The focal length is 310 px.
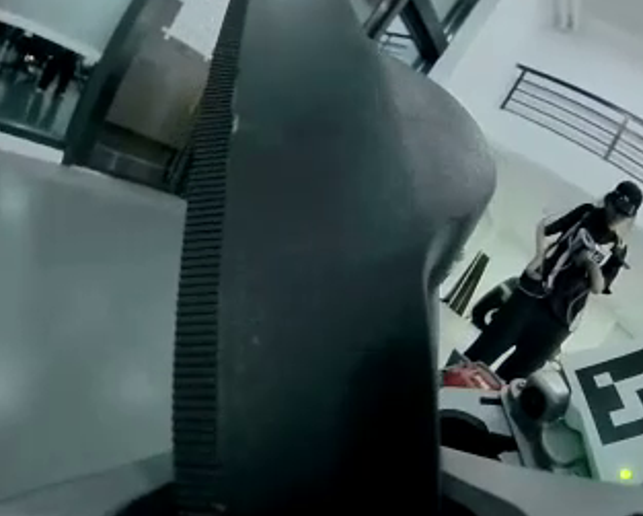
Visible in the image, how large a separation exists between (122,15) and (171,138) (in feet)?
2.845

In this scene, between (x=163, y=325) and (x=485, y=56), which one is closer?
(x=163, y=325)

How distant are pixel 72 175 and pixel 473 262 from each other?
29.455 ft

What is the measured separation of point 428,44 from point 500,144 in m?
1.688

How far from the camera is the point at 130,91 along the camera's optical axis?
5.363 feet

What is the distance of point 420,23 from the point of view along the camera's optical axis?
273.2 cm

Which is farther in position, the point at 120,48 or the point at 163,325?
the point at 120,48

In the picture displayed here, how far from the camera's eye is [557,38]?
3.498m

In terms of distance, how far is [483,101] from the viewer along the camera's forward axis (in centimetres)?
379.3

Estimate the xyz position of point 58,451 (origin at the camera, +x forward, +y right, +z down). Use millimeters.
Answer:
(436, -529, 380)

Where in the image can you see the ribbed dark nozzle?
(315, 274)

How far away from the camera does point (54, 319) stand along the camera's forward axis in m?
0.700

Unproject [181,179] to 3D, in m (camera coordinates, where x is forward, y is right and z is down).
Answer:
(2.226, -1.062, -0.609)

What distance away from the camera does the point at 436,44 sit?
9.789 feet

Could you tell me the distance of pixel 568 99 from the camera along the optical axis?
3392 mm

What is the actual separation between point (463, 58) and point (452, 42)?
27.8 centimetres

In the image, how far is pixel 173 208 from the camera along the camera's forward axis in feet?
6.610

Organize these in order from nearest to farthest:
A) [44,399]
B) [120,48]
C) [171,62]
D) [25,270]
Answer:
[44,399]
[25,270]
[120,48]
[171,62]
